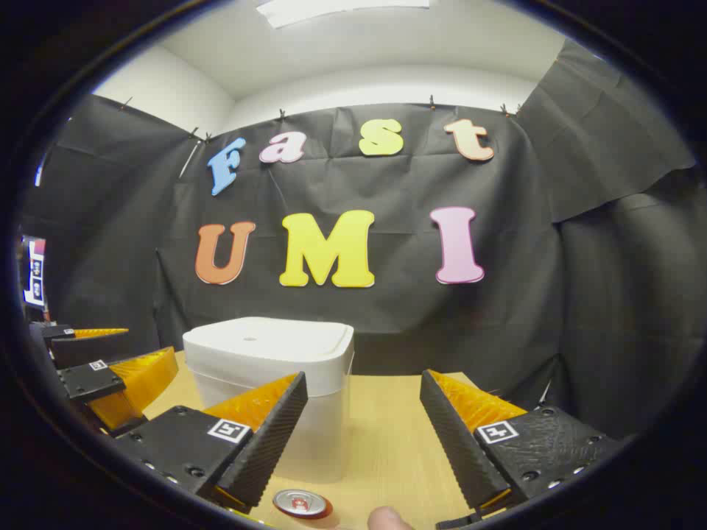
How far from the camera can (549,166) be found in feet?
1.98

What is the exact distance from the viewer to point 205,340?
228 millimetres

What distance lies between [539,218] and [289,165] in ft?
3.50

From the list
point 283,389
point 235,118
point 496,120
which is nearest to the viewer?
point 283,389

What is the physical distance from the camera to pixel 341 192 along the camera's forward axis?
2.866 feet

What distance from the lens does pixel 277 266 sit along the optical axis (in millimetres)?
874

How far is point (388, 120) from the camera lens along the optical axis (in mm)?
894

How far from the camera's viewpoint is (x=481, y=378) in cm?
66.5

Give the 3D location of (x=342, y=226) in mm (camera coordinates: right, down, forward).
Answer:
(-42, -159, 844)

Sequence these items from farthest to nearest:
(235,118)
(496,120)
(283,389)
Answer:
(235,118) > (496,120) > (283,389)

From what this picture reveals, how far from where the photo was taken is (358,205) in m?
0.85

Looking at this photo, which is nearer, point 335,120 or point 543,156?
point 543,156

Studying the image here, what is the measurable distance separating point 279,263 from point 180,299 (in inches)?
22.89

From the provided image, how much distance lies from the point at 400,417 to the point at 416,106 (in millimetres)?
1407

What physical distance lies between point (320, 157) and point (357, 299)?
694mm

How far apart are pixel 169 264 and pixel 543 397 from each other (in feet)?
6.20

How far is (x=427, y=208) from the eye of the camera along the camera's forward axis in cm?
79.3

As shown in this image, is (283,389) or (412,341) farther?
(412,341)

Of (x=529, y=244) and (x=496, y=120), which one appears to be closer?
(x=529, y=244)

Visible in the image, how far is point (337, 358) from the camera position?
22.4 cm

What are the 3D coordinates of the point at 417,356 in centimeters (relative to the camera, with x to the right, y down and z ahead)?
(21.6, 35.7, 73.0)

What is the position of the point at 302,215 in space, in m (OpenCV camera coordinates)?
(-0.200, -0.219, 0.881)

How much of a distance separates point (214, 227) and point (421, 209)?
0.90m
